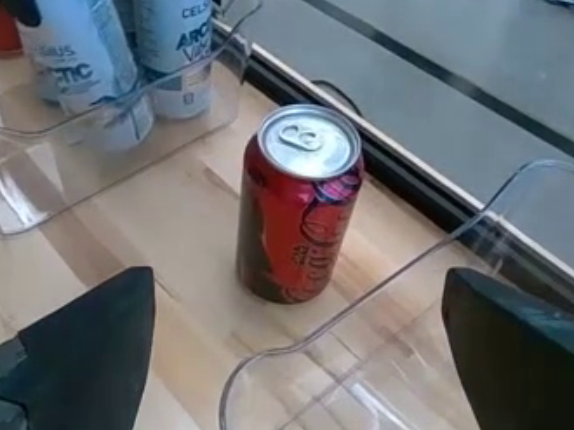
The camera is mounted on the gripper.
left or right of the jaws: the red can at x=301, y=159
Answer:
Right, I think.
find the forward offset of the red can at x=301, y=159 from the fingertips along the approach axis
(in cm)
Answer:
I'd say 18.2 cm.
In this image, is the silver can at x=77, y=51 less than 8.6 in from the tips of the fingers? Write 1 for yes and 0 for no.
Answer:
0
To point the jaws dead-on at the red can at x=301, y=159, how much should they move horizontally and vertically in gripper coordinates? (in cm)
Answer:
The gripper should go 1.7 cm right and 2.9 cm down.
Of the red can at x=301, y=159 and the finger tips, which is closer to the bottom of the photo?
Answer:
The finger tips are closer to the bottom edge than the red can at x=301, y=159.
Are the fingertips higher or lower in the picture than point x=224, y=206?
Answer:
The fingertips are lower in the picture.
